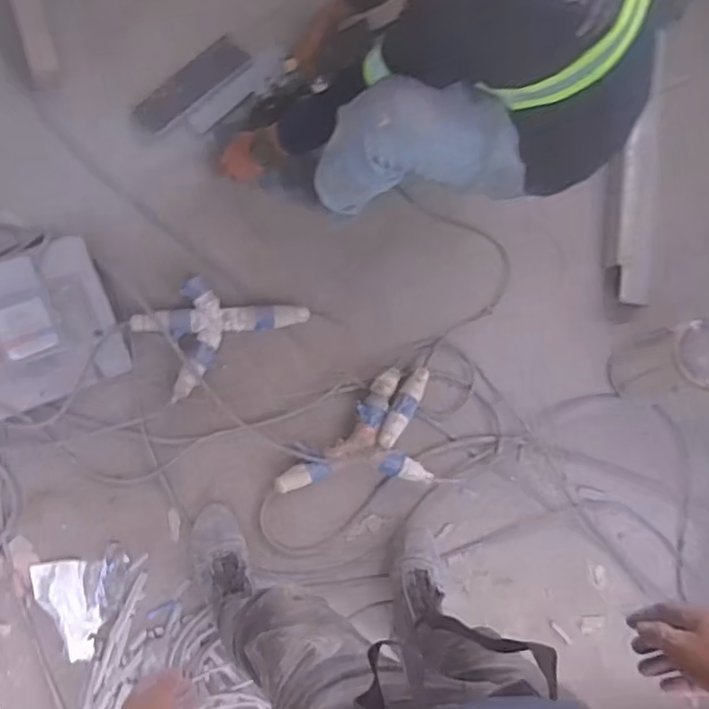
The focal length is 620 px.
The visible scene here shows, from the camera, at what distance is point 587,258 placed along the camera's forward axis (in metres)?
1.666

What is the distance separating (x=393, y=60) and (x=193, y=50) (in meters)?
0.516

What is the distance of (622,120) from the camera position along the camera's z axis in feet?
4.101

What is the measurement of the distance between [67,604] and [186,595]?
0.847ft

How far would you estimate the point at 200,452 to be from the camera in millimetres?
1336

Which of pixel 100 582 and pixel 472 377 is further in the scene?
pixel 472 377

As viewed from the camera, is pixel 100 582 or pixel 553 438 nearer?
pixel 100 582

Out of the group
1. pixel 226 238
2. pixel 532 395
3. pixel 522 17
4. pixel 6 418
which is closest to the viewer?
pixel 522 17

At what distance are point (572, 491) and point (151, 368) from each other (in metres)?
1.075

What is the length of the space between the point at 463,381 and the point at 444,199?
0.428m

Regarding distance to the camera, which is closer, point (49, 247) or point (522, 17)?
point (522, 17)

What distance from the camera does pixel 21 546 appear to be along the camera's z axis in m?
1.216

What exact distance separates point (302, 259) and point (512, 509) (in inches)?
31.18

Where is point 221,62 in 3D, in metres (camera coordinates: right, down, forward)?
(-0.309, -0.632, 1.410)

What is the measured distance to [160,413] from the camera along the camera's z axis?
1326 millimetres

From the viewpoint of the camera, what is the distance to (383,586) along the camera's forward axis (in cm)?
140.6

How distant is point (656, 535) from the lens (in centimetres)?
169.8

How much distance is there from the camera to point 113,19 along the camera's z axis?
1397mm

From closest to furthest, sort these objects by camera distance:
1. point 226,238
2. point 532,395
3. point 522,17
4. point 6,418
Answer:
point 522,17, point 6,418, point 226,238, point 532,395

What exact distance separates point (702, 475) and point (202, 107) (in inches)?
59.73

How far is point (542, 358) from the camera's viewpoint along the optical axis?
164.3 cm

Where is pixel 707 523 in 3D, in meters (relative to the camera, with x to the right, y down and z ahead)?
(0.865, 0.445, 1.732)

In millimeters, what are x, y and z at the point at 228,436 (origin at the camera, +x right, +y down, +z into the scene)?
(-289, 188, 1347)
